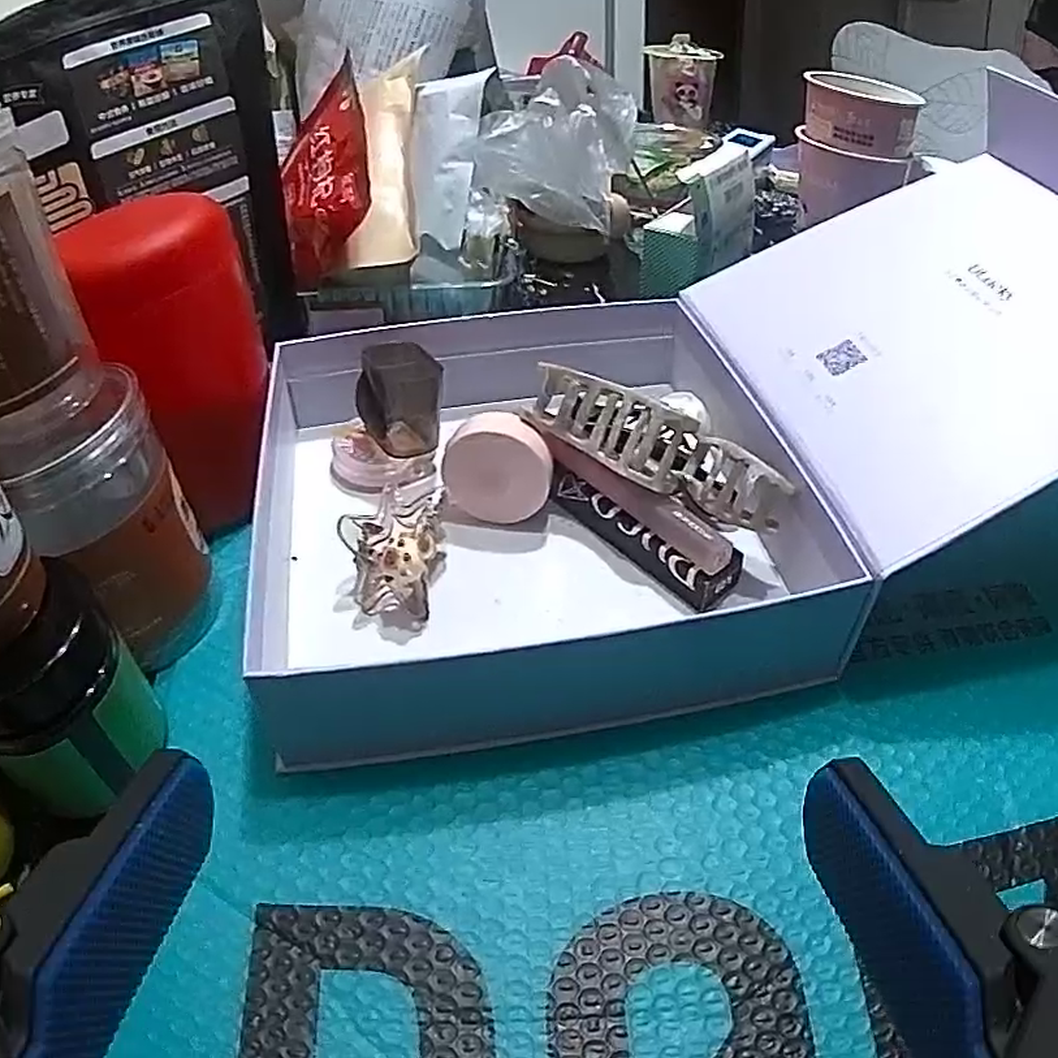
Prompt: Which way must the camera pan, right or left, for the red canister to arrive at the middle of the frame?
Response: Left.

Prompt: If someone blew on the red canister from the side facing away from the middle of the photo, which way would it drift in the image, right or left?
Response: Right.

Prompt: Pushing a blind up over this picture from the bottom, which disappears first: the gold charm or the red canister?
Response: The gold charm.

